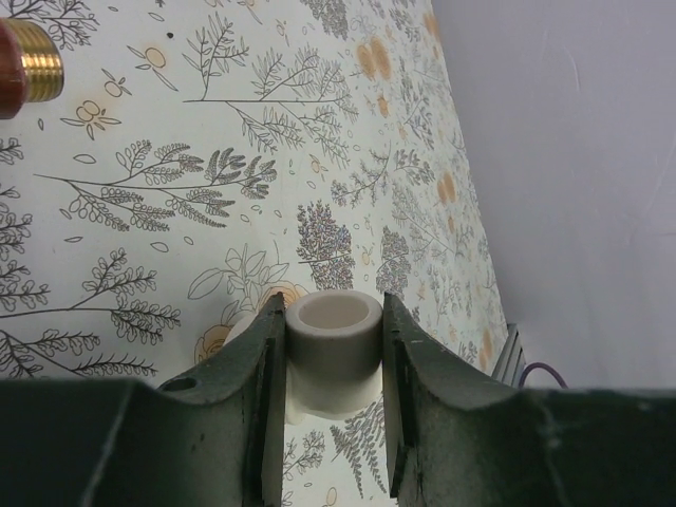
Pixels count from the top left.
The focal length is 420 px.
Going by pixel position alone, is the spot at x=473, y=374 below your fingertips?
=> Yes
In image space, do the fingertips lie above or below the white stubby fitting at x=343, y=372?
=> Above
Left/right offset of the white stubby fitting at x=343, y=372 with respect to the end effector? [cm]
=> Right by 0.2 centimetres
